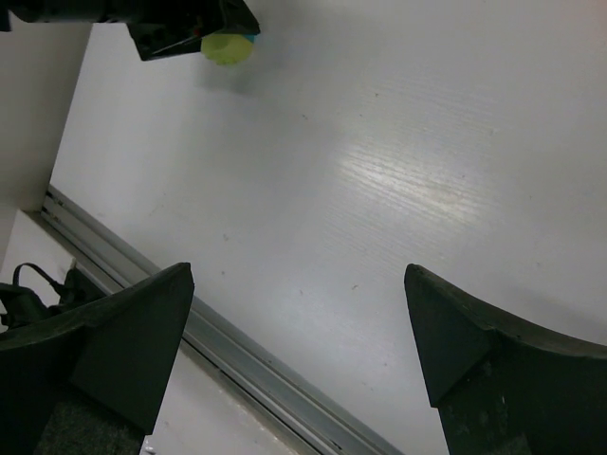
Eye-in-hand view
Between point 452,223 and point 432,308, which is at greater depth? point 452,223
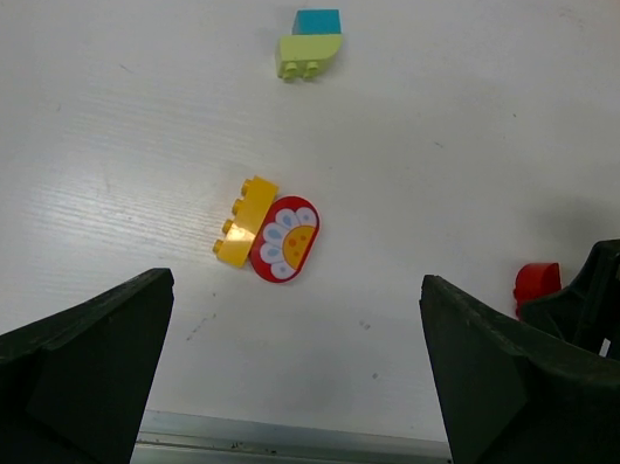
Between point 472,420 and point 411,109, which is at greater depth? point 411,109
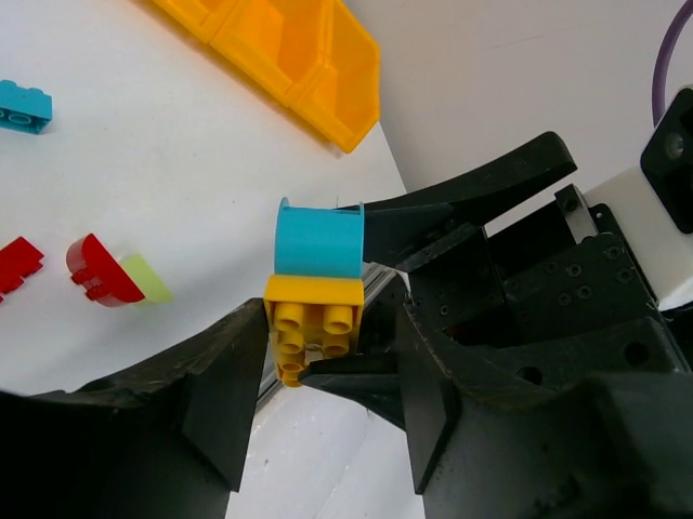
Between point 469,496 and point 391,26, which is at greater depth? point 391,26
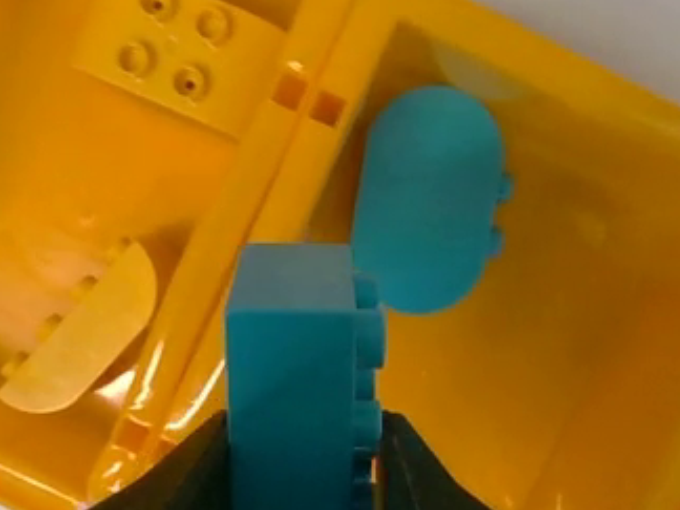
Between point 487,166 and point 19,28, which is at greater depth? point 19,28
